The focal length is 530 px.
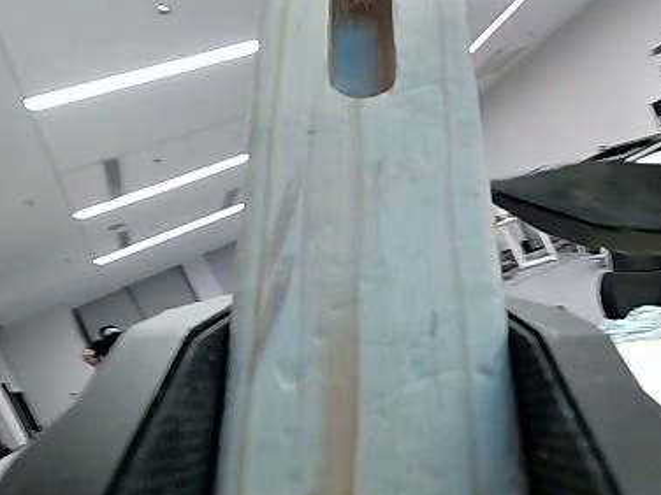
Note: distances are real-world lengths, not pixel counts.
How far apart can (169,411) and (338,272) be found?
0.098 ft

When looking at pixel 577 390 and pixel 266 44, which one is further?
pixel 266 44

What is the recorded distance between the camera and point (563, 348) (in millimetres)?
63

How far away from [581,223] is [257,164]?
10.1cm

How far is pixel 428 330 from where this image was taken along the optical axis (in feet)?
0.24

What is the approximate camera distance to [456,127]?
0.08 m

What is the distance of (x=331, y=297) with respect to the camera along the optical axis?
77mm

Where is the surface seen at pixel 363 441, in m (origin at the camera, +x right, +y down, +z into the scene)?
(0.004, 0.025, 0.068)

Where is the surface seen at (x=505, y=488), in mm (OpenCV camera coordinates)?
(22, 31, 65)

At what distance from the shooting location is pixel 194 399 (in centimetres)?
6.8

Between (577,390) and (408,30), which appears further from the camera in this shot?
(408,30)

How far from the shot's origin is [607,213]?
14.4 centimetres

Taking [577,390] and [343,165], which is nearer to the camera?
[577,390]

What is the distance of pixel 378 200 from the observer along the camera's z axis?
0.08 metres

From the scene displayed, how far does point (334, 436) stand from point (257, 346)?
0.053 feet

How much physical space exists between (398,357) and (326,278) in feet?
0.05

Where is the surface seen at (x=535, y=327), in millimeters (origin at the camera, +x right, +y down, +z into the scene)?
(27, 11, 68)

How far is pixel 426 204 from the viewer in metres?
0.08

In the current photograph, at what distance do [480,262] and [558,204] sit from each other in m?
0.09

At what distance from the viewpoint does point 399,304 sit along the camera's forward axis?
0.249 feet
